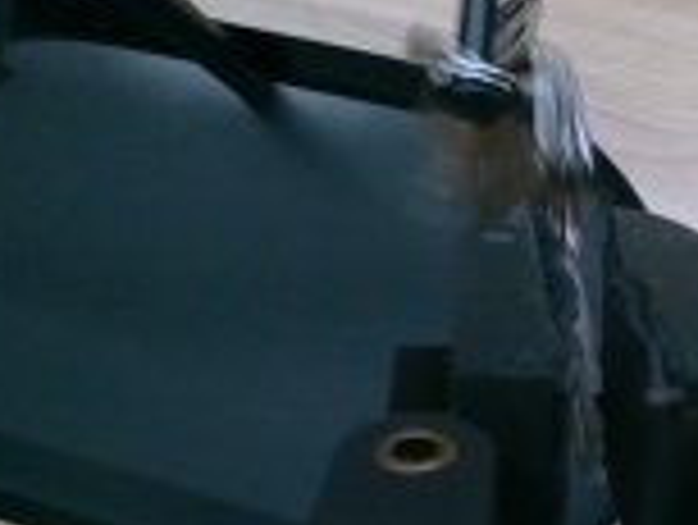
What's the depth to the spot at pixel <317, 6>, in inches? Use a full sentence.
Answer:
From the viewpoint of this photo, the spot at pixel <317, 6> is 12.9 inches away.
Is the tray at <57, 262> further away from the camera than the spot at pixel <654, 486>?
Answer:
Yes
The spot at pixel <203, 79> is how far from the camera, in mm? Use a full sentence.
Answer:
The spot at pixel <203, 79> is at a depth of 332 millimetres.
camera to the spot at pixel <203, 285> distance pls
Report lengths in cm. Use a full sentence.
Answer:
The camera is separated from the spot at pixel <203, 285> by 31.9 centimetres.
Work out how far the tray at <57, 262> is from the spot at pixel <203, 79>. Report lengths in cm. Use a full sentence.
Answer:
A string stretched from the tray at <57, 262> to the spot at pixel <203, 79> would measure 7.4 centimetres.
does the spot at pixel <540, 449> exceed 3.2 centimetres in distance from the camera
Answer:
Yes
